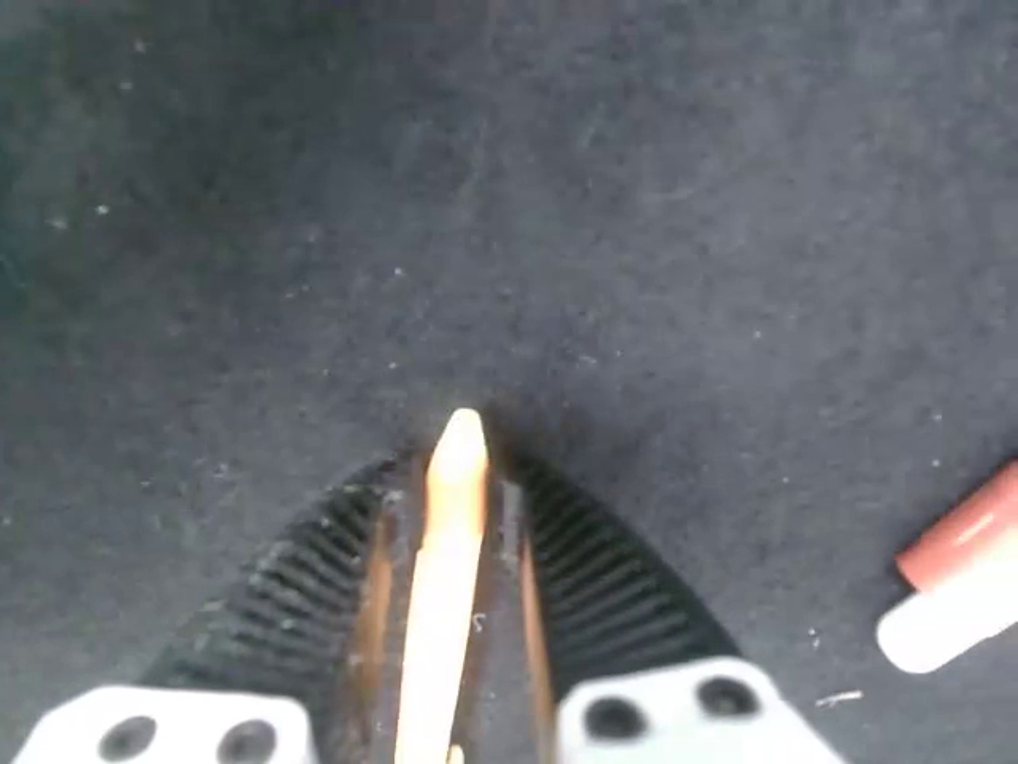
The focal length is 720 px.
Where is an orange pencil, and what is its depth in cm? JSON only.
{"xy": [449, 543], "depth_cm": 12.3}
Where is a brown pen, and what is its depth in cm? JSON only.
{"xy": [963, 534], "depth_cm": 12.0}
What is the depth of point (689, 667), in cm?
8.1
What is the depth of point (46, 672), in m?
0.16
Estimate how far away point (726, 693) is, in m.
0.08
